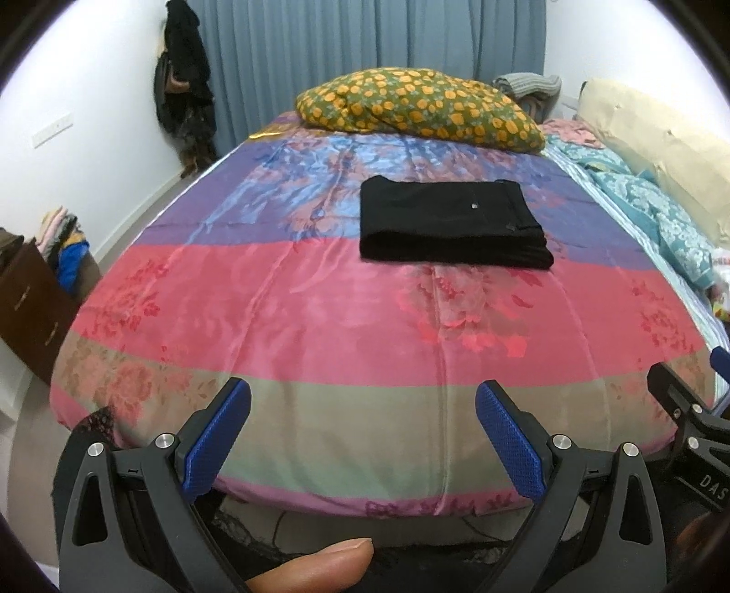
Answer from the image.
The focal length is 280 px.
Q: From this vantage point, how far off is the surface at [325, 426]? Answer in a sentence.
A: It's 9.0 inches away.
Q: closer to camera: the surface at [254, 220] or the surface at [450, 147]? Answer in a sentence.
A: The surface at [254, 220] is nearer the lens.
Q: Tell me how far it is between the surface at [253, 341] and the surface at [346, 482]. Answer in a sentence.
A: It comes to 7.0 inches.
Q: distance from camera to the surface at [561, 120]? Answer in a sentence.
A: I'd estimate 42.6 inches.
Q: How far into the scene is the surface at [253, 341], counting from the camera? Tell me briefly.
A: Estimated at 11.7 inches.
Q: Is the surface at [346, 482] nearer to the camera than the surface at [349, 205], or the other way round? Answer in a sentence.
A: I'd say the surface at [346, 482].
